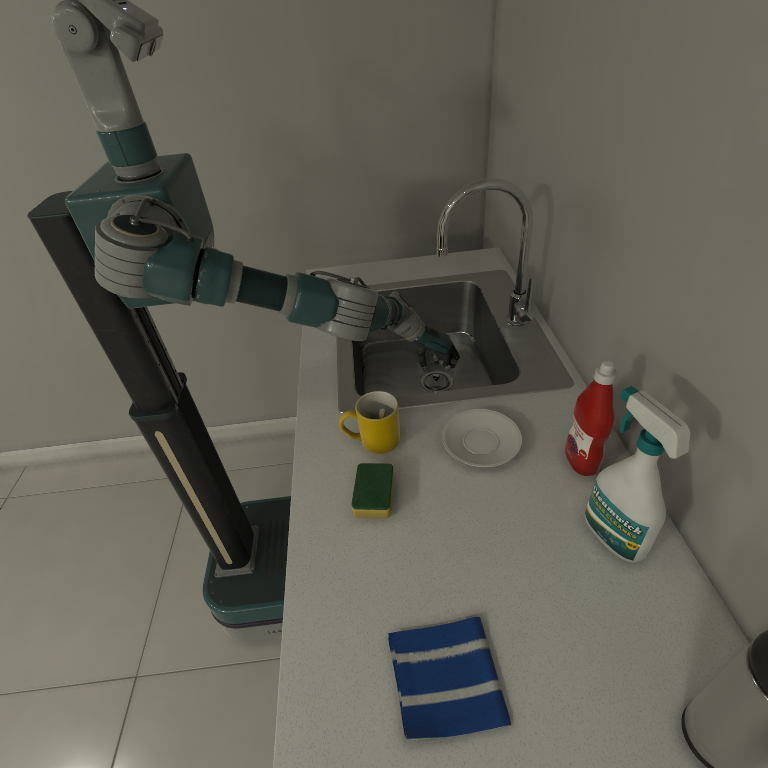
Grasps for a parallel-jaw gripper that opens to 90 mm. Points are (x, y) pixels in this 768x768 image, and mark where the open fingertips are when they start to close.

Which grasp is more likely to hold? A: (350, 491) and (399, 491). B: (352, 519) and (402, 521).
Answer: A

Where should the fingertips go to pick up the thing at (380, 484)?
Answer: [[350, 492], [398, 494]]

